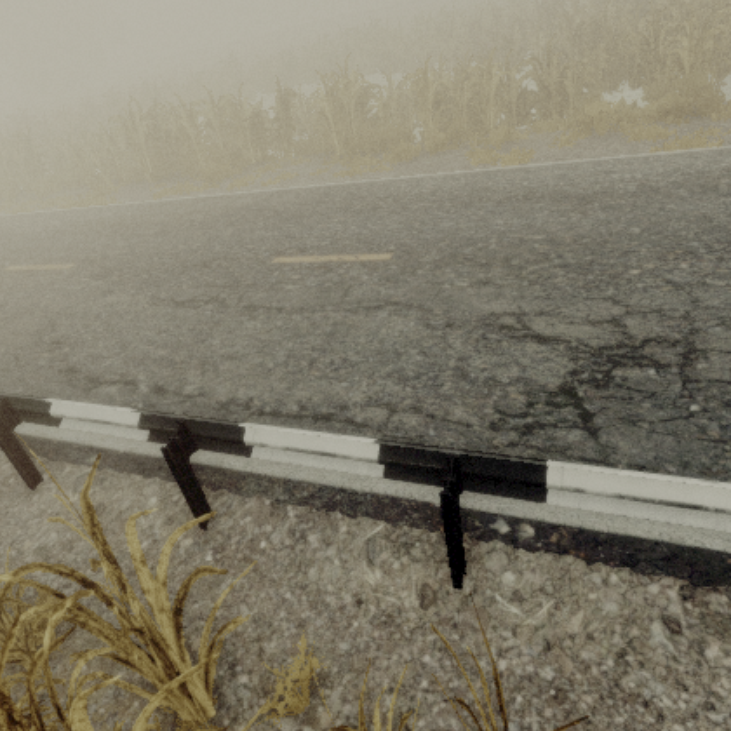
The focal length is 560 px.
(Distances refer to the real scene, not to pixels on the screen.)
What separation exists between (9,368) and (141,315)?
1766 mm

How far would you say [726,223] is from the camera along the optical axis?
6410 mm

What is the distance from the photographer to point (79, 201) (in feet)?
47.8

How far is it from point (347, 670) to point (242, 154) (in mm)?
14154

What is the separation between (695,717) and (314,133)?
14925 mm

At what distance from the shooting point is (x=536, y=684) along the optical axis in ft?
10.4

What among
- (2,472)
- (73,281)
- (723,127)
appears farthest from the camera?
(723,127)

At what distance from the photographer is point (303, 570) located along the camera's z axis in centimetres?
395

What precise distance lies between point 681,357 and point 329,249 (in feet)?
15.1

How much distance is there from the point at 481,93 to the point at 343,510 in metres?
10.7

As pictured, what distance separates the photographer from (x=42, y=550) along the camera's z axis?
446 cm

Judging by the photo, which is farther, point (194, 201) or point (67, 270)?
point (194, 201)

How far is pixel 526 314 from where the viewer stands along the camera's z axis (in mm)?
5636

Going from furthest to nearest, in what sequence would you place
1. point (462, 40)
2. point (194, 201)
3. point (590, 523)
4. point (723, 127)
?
point (462, 40) > point (194, 201) > point (723, 127) > point (590, 523)

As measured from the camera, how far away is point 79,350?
676cm

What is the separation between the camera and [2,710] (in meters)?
1.48

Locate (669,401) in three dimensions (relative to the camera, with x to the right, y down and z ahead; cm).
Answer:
(225, 26, 443)

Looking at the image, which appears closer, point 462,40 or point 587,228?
point 587,228

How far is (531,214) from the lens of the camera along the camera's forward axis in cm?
756

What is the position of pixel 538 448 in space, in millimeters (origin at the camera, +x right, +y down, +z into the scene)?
(1258, 601, 4286)

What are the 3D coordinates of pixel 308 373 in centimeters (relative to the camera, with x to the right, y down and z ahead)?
(-58, 7, 551)

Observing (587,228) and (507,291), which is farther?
(587,228)

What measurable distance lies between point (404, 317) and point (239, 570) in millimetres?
3091
